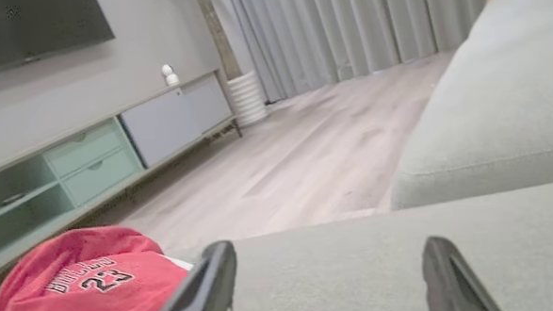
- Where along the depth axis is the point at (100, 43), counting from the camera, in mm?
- 3011 mm
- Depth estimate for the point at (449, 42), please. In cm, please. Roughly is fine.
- 365 cm
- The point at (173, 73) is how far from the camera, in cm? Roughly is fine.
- 349 cm
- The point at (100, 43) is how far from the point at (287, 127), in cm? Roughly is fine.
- 123 cm
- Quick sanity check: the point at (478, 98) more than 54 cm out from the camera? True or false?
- True
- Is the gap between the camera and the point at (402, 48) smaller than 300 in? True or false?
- True
